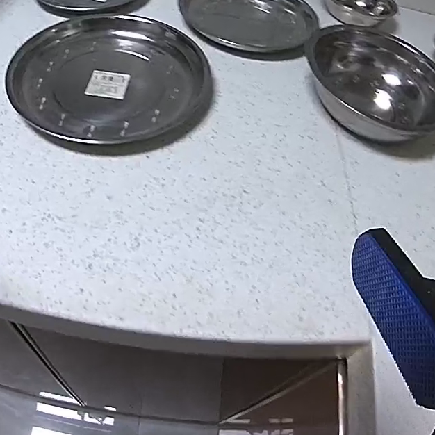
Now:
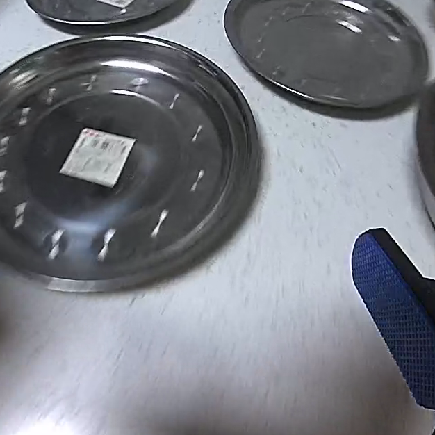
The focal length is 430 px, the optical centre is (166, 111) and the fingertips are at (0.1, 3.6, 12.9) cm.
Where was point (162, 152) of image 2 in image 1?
[149, 81]
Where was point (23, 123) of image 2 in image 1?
[50, 70]
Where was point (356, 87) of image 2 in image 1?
[268, 42]
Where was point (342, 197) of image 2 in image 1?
[266, 99]
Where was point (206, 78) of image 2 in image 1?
[173, 39]
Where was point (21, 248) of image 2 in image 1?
[67, 135]
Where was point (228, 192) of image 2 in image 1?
[193, 98]
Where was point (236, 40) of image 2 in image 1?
[187, 18]
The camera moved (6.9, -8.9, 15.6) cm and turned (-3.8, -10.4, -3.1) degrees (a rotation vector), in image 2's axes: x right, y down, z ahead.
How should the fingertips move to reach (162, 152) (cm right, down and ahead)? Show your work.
In image 1: (149, 81)
Lens distortion: small
With the camera's turn undone = (149, 81) rotated by (3.8, 10.4, 3.1) degrees = (230, 53)
Shift in y = 53 - 152 = -99 px
Pixels from centre = 53 - 111 = -58 px
Depth = (focal length * move down - pixels from centre * move ahead) / shift = (430 * (-8.9) - (-58) * 15.6) / (-99) = (-3827 - (-904.8)) / (-99) = -2922.2 / (-99) = 29.5 cm
Right of the camera = (x - centre x) * depth / focal length = (162 - 166) * 29.5 / 430 = -0.3 cm
Down from the camera = (y - centre y) * depth / focal length = (152 - 111) * 29.5 / 430 = 2.8 cm
From the fingertips = (right, down, depth) - fingertips = (-0.3, 2.8, 29.5) - (0.1, 3.6, 12.9) = (-0.4, -0.8, 16.6) cm
If I closed now, would that point be between the fingertips? no
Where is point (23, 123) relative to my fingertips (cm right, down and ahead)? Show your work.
In image 1: (50, 70)
Lens distortion: small
With the camera's turn undone = (50, 70) rotated by (3.8, 10.4, 3.1) degrees = (133, 39)
Shift in x = 133 - 23 = 110 px
Pixels from centre = 133 - 166 = -33 px
Depth = (focal length * move right - pixels from centre * move ahead) / shift = (430 * 6.9 - (-33) * 15.6) / 110 = (2967 - (-514.8)) / 110 = 3481.8 / 110 = 31.7 cm
Right of the camera: about -11.0 cm
Down from the camera: about 0.9 cm
From the fingertips = (right, down, depth) - fingertips = (-11.0, 0.9, 31.7) - (0.1, 3.6, 12.9) = (-11.1, -2.7, 18.8) cm
If I closed now, would that point be between the fingertips? no
